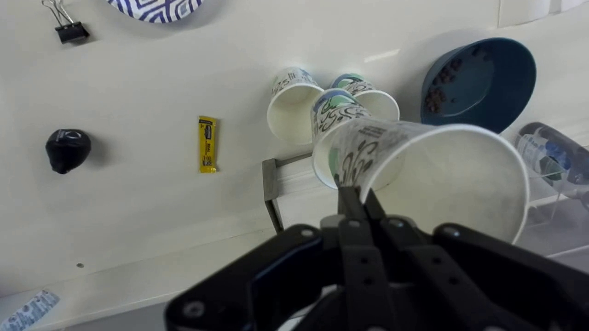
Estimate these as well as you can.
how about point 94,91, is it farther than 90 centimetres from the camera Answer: No.
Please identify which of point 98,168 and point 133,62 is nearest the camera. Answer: Point 133,62.
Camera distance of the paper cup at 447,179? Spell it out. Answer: Twenty-two centimetres.
